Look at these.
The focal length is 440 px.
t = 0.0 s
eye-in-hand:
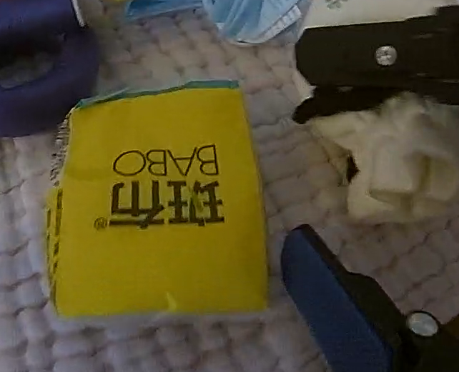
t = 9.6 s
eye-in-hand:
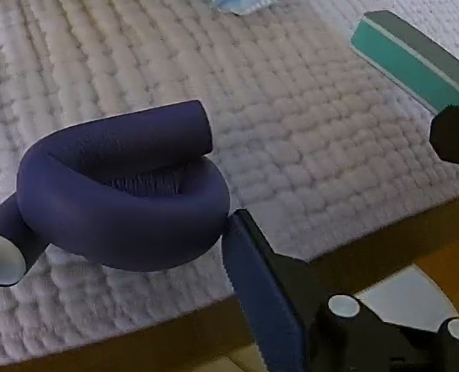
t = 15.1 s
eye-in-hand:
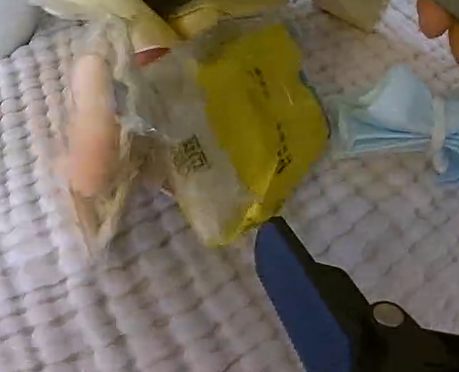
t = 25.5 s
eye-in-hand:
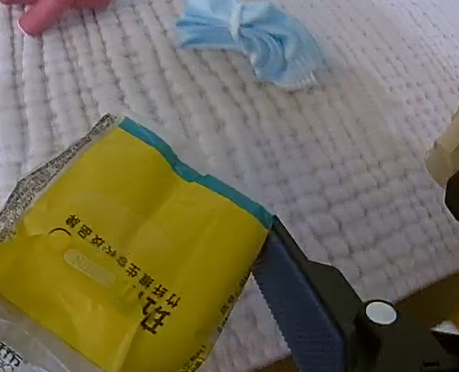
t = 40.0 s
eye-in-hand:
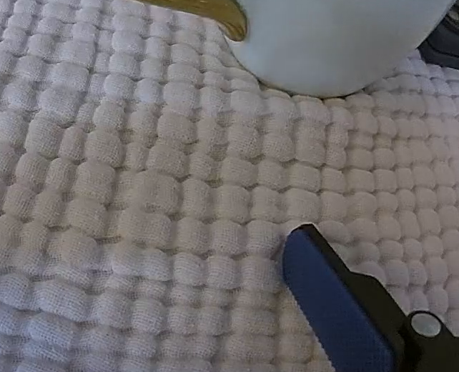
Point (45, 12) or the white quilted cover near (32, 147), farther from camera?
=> Point (45, 12) is more distant.
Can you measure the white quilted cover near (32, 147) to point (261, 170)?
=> The distance is about 68 millimeters.
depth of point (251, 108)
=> Estimated at 143 millimeters.
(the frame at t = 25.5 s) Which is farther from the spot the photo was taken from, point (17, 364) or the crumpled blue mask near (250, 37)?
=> I'd go with the crumpled blue mask near (250, 37).
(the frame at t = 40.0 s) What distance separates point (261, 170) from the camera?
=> Maybe 134 millimeters.
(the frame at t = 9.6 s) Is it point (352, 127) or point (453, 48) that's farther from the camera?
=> The farther one is point (453, 48).
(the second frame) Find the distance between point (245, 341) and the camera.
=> Maybe 147 millimeters.
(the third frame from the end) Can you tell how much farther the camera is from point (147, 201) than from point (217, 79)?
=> Around 28 millimeters, I think.
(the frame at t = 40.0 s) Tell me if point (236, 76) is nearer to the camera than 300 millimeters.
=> Yep
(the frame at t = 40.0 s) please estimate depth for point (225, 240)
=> Roughly 121 millimeters from the viewpoint.
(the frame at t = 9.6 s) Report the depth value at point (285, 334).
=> It's about 83 millimeters away.
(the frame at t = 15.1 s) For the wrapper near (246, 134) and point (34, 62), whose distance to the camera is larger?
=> The farther one is point (34, 62).
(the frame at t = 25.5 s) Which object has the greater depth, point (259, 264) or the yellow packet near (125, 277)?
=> Point (259, 264), I'd say.
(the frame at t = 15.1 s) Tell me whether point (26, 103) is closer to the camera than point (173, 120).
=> Nope
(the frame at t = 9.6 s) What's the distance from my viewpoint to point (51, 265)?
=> 133 millimeters.
